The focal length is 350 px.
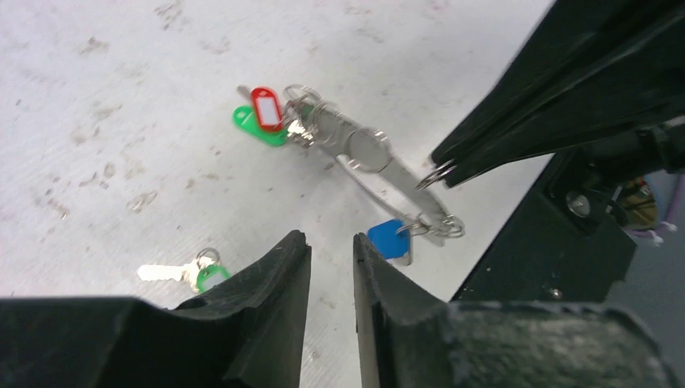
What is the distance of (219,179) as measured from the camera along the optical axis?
0.273 m

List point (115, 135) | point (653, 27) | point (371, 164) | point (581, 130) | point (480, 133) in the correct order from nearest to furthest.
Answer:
point (653, 27)
point (581, 130)
point (480, 133)
point (371, 164)
point (115, 135)

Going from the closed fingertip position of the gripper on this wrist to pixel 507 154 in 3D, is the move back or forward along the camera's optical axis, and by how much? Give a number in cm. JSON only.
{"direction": "back", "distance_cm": 2.0}

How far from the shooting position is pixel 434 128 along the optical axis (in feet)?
1.166

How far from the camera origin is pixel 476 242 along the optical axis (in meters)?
0.330

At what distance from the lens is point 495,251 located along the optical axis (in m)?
0.333

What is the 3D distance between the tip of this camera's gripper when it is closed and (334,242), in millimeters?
138

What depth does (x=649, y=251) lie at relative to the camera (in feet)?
1.306

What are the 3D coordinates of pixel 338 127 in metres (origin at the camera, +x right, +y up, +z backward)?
(-0.001, 0.037, -0.184)

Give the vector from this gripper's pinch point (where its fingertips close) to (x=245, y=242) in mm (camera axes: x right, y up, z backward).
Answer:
(-67, -16, -115)

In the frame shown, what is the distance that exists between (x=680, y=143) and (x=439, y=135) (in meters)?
0.208

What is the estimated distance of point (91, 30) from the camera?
0.277m

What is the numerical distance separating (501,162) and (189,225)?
0.703 feet

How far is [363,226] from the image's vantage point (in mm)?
298

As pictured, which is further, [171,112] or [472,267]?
[472,267]

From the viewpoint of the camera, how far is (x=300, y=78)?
0.323 meters

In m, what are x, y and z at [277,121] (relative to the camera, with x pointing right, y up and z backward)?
(-0.054, 0.066, -0.301)

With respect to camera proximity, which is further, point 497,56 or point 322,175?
point 497,56

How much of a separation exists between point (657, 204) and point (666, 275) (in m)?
0.092

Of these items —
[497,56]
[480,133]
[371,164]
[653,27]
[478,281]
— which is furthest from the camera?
[497,56]

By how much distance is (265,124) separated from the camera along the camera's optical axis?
293 mm

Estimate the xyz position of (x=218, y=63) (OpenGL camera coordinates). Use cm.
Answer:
(-10.6, 11.7, -30.2)

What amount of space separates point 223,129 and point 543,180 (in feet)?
1.090

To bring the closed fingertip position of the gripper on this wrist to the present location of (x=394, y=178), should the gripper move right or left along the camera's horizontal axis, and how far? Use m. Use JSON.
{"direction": "right", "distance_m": 0.031}

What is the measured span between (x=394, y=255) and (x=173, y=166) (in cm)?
18.6

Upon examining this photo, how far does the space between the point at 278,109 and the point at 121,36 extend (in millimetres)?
138

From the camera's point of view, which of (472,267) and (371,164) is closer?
(371,164)
